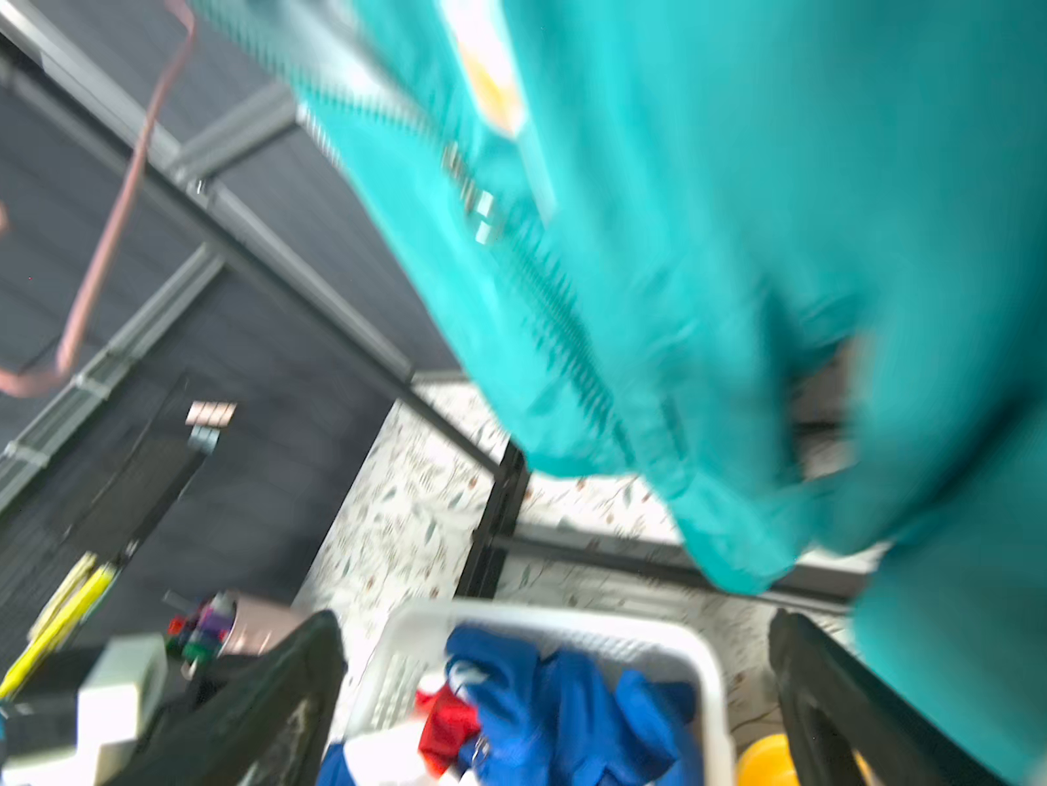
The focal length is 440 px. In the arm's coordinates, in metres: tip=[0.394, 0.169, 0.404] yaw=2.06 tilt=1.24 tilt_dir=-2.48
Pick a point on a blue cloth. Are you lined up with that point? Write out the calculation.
Blue cloth: at (567, 732)
Spot straight below the gripper: (767, 762)
Offset right in the image ~ -0.132 m
Offset up in the image ~ 0.015 m
Image right, in the arm's axes = (cos(yaw), sin(yaw)) = (cos(2.06), sin(2.06)) = (-0.470, 0.883)
Image up, in the arm's axes = (-sin(yaw), cos(yaw)) = (-0.883, -0.470)
Move = offset right * image right + offset up * image up = -0.132 * (-0.470, 0.883) + 0.015 * (-0.883, -0.470) = (0.049, -0.124) m
New position = tip + move = (0.394, 0.169) + (0.049, -0.124) = (0.443, 0.045) m
Length of the move = sqrt(0.049**2 + (-0.124)**2) = 0.133 m
Lined up (within 0.02 m)? 0.133 >= 0.02, so no
